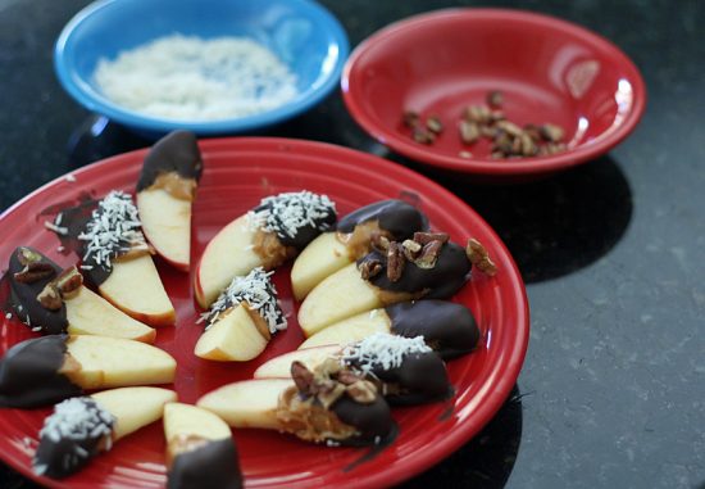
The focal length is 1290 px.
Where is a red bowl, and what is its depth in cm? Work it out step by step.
Pixel: (485, 66)
Endpoints: (344, 76), (644, 94)
Span in pixels = √((644 - 344)² + (94 - 76)²) = 301 px
True span ≈ 16.1 cm
Distance from the camera = focal length × true span / span in pixels = 1290 × 16.1 / 301 = 69.0 cm
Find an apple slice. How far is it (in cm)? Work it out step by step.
Pixel: (409, 324)
Endpoints: (301, 343), (476, 325)
Span in pixels = √((476 - 301)² + (343 - 325)²) = 176 px
True span ≈ 6.9 cm
Distance from the camera = focal length × true span / span in pixels = 1290 × 6.9 / 176 = 50.6 cm
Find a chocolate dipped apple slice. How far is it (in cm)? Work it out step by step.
Pixel: (308, 406)
Endpoints: (203, 398), (390, 413)
Span in pixels = √((390 - 203)² + (413 - 398)²) = 188 px
True span ≈ 6.9 cm
Distance from the camera = focal length × true span / span in pixels = 1290 × 6.9 / 188 = 47.3 cm
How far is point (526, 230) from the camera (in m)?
0.613
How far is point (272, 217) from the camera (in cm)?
55.2
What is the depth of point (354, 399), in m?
0.470
